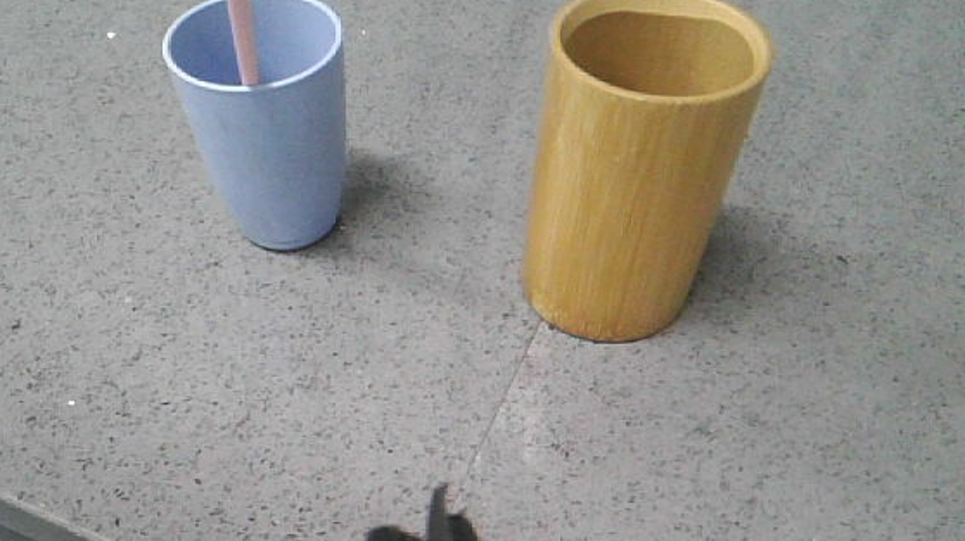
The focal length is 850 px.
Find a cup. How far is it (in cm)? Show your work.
Pixel: (265, 118)
Opposite edges: (191, 122), (345, 117)
Size in pixels = sqrt((345 - 191)**2 + (122 - 117)**2) = 154 px
Real size ~ 6.9 cm
Distance = focal length * real size / size in pixels = 850 * 6.9 / 154 = 38.1 cm
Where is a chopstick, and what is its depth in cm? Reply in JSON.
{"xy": [236, 19], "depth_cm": 31.5}
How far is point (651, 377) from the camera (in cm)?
38.5
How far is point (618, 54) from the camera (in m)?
0.361
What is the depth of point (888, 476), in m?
0.351
